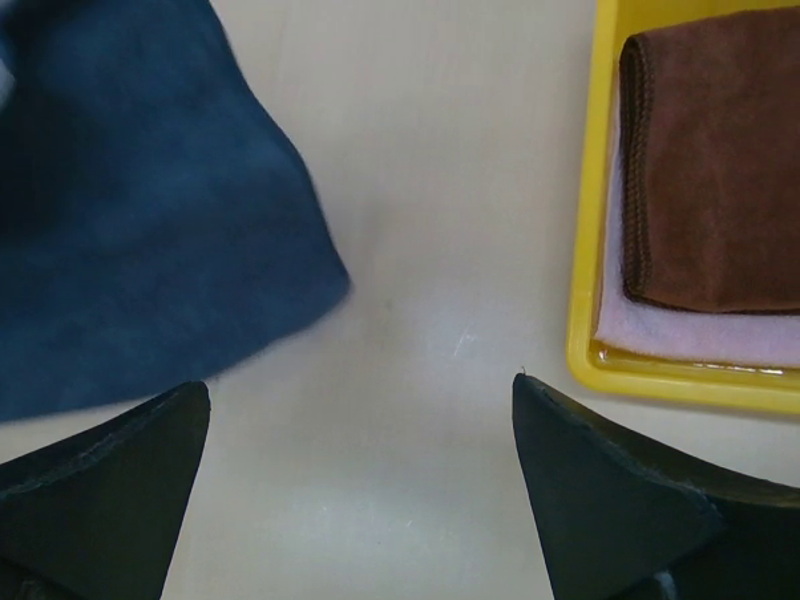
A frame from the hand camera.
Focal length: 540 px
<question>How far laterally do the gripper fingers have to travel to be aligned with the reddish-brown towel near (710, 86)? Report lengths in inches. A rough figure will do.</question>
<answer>right: 7 inches</answer>
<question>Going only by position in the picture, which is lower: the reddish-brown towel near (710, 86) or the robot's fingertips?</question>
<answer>the robot's fingertips</answer>
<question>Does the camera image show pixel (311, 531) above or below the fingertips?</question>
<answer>below</answer>
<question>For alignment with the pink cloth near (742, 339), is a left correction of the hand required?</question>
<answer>no</answer>
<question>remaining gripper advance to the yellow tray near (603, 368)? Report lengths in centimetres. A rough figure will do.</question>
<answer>about 8 centimetres</answer>
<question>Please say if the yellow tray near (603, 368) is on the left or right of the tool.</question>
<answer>right</answer>
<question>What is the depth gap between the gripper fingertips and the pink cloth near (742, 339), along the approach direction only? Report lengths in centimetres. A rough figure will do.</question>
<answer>about 9 centimetres</answer>
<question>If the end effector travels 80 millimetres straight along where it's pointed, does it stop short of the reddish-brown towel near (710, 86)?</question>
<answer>yes</answer>
